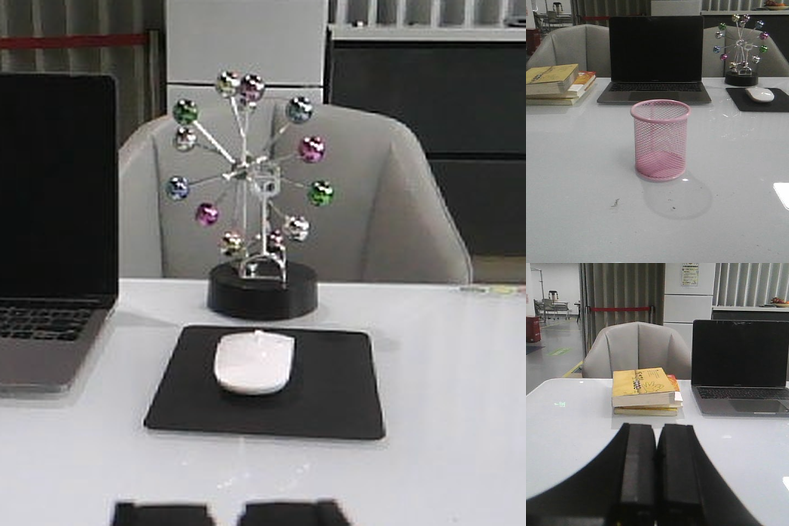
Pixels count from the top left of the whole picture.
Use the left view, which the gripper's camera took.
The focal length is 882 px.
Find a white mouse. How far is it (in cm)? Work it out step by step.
Location: (254, 363)
Edges: (214, 363), (291, 363)
Size in pixels = 291 - 214 = 77 px
Physical size: about 5.6 cm
Distance from the camera = focal length * physical size / size in pixels = 882 * 5.6 / 77 = 64.1 cm
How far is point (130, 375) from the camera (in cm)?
68.5
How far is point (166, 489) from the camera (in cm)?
52.3
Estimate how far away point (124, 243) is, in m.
0.971
